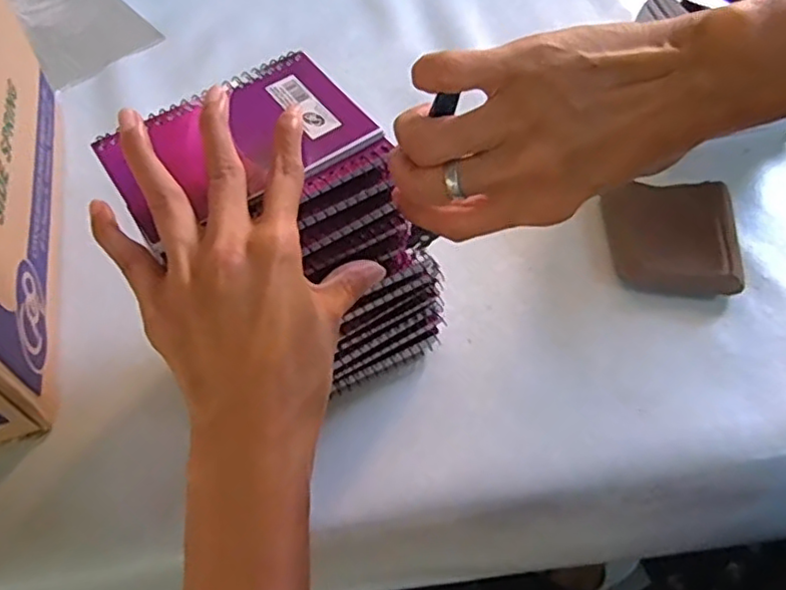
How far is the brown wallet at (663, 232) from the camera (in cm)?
45.0
